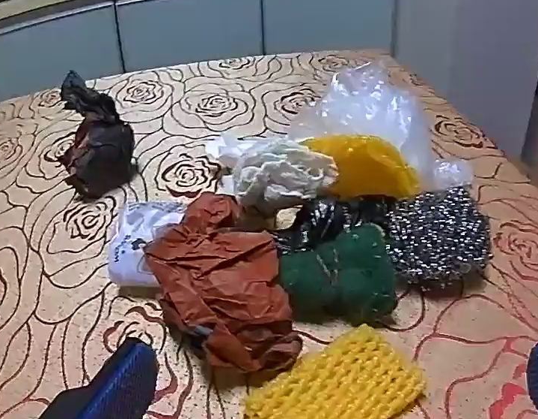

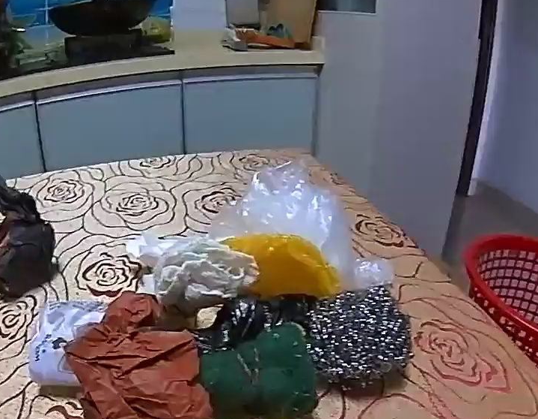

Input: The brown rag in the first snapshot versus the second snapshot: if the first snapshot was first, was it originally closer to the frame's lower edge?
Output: no
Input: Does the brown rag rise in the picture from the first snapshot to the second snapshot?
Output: no
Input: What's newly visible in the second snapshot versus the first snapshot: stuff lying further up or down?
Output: up
